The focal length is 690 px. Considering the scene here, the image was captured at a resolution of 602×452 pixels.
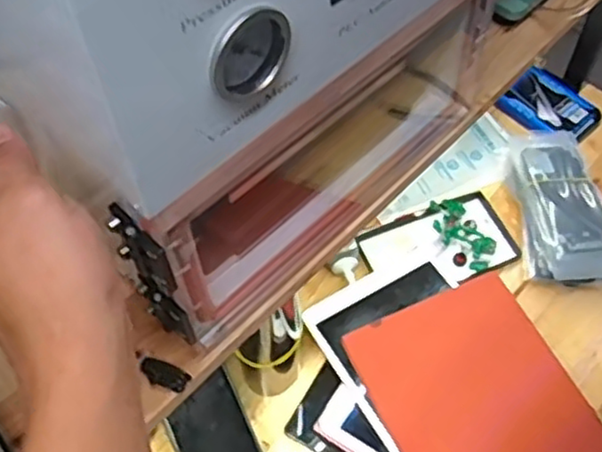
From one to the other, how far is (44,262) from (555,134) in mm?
724

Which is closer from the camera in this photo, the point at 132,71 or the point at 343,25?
the point at 132,71

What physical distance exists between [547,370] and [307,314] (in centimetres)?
26.0

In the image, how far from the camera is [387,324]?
0.730m

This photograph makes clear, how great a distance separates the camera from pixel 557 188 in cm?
79.5

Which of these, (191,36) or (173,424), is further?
(173,424)

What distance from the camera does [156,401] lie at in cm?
43.3

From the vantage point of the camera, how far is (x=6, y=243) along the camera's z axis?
27.4cm

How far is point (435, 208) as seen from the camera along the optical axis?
2.697 ft

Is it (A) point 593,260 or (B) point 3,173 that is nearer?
(B) point 3,173

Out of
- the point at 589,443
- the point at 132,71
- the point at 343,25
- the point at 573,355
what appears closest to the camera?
the point at 132,71

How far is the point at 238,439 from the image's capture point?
2.252ft

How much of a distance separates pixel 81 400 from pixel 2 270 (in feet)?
0.189

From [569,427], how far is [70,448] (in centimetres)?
54.9

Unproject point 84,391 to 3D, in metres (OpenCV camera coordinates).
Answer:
(-0.080, 0.062, 0.268)

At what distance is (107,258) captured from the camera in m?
0.285

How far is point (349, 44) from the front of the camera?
367mm

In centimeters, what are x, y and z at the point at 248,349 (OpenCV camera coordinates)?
(-4.9, 11.7, 67.0)

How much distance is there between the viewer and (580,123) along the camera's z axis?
0.886 m

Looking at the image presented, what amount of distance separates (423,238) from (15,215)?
592mm

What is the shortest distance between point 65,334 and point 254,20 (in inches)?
5.94

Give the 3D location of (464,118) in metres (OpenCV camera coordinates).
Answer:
(0.130, -0.085, 0.538)

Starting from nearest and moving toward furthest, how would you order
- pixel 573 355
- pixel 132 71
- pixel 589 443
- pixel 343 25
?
1. pixel 132 71
2. pixel 343 25
3. pixel 589 443
4. pixel 573 355
